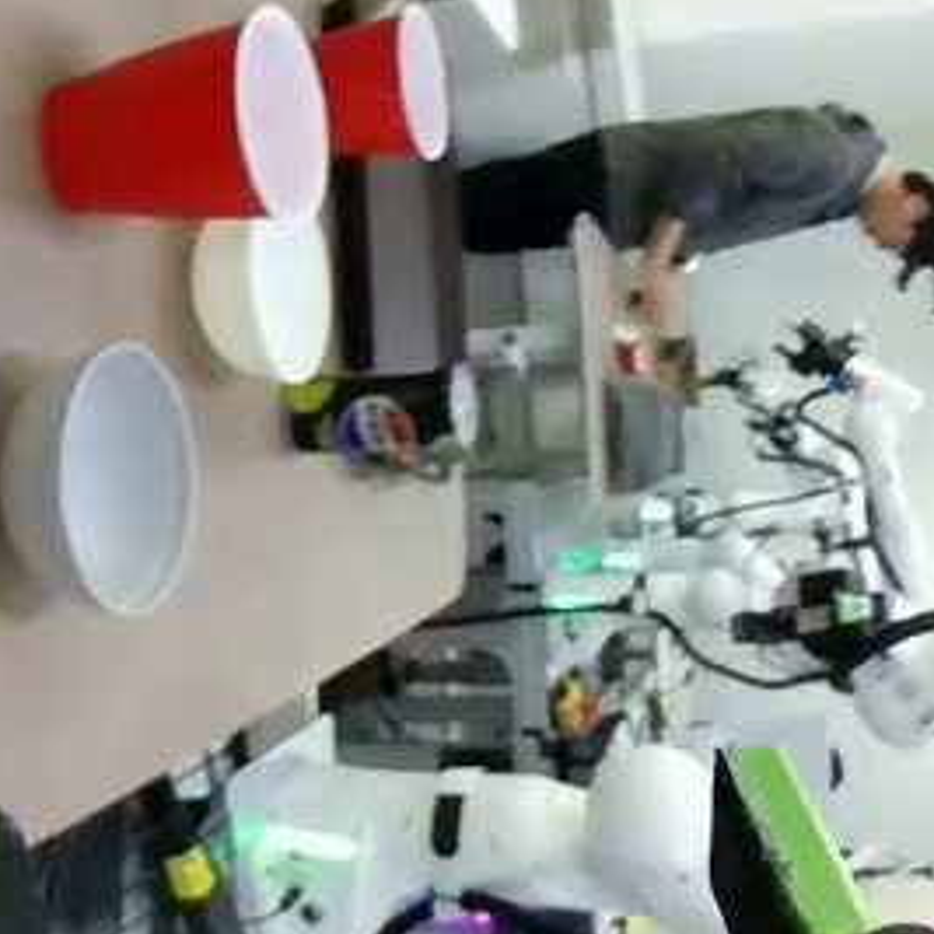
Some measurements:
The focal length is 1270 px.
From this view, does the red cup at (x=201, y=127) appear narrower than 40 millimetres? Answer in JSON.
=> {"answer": false}
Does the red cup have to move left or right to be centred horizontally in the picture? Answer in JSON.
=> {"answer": "right"}
